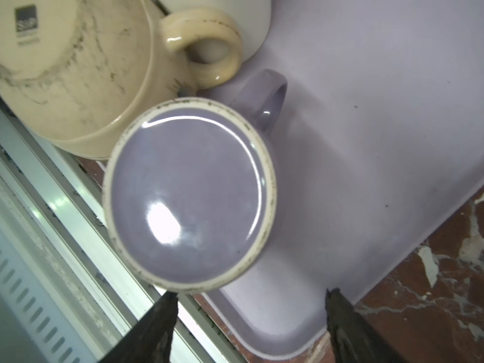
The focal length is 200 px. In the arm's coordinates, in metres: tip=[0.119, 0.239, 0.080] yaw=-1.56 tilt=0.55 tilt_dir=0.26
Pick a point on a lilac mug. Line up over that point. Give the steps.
Lilac mug: pixel (190, 194)
Spot straight below the gripper: (260, 255)
Gap right in the image ≈ -0.022 m
Gap up in the image ≈ 0.045 m
Image right, in the arm's axes = (cos(yaw), sin(yaw)) = (cos(-1.56), sin(-1.56)) = (0.011, -1.000)
Image up, in the arm's axes = (-sin(yaw), cos(yaw)) = (1.000, 0.011)
Move = gap right · image right + gap up · image up = -0.022 · (0.011, -1.000) + 0.045 · (1.000, 0.011) = (0.045, 0.022) m
Goal = tip + move = (0.119, 0.239) + (0.045, 0.022) = (0.164, 0.261) m
Length of the move = √(0.045² + 0.022²) = 0.050 m
Lined up before moving (within 0.02 m)? 0.050 ≥ 0.02, so no
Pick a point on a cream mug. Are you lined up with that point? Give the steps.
Cream mug: pixel (70, 79)
Spot straight below the gripper: (260, 255)
Gap right in the image ≈ -0.076 m
Gap up in the image ≈ 0.093 m
Image right, in the arm's axes = (cos(yaw), sin(yaw)) = (cos(-1.56), sin(-1.56)) = (0.011, -1.000)
Image up, in the arm's axes = (-sin(yaw), cos(yaw)) = (1.000, 0.011)
Move = gap right · image right + gap up · image up = -0.076 · (0.011, -1.000) + 0.093 · (1.000, 0.011) = (0.092, 0.077) m
Goal = tip + move = (0.119, 0.239) + (0.092, 0.077) = (0.211, 0.316) m
Length of the move = √(0.092² + 0.077²) = 0.120 m
Lined up (within 0.02 m)? 0.120 ≥ 0.02, so no
